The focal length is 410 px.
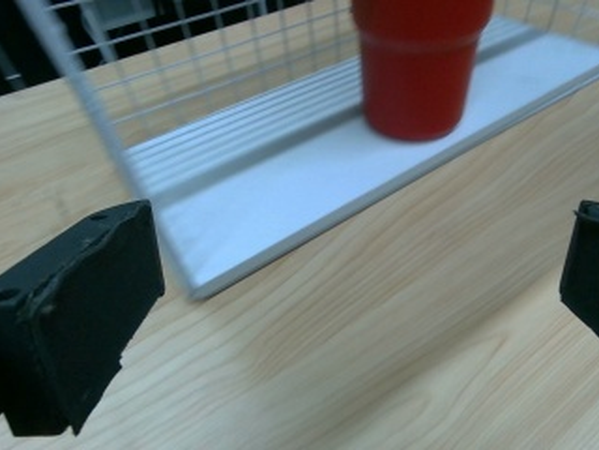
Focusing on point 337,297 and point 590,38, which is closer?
point 337,297

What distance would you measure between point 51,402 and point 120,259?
0.084 feet

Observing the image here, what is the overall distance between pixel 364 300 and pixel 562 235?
124mm

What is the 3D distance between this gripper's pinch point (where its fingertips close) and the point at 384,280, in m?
0.113

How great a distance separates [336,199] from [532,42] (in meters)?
0.276

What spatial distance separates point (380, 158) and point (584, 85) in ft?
0.699

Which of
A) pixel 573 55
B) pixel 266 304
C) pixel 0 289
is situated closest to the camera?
pixel 0 289

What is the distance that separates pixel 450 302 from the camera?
202 millimetres

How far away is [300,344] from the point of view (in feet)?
0.645

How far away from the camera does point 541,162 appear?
26.8 cm

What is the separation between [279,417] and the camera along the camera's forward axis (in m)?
0.175

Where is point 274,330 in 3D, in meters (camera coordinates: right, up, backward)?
(-0.012, -0.053, -0.204)

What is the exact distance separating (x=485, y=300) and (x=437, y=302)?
0.081ft

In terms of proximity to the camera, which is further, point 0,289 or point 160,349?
point 160,349

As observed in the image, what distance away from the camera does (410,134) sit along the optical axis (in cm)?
26.9

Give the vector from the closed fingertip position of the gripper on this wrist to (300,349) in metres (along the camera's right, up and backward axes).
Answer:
(-0.019, -0.057, -0.084)

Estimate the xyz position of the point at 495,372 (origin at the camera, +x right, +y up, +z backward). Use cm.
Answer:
(8.8, -6.6, -17.5)

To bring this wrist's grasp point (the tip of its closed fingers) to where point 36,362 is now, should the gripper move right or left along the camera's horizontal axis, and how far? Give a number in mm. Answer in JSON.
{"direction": "left", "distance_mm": 57}

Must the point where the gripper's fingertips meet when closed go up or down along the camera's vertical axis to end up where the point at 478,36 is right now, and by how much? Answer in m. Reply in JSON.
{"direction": "up", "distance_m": 0.112}

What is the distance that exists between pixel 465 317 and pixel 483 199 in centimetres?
9.0

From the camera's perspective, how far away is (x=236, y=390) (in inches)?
7.29

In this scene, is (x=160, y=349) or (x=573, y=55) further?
(x=573, y=55)

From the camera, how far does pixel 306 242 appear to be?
0.791ft

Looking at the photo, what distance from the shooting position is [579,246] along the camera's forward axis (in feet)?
0.261

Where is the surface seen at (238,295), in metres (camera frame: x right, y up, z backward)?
(-0.032, -0.038, -0.221)

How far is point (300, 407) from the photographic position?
0.176 metres

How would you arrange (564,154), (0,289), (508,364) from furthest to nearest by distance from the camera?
(564,154), (508,364), (0,289)
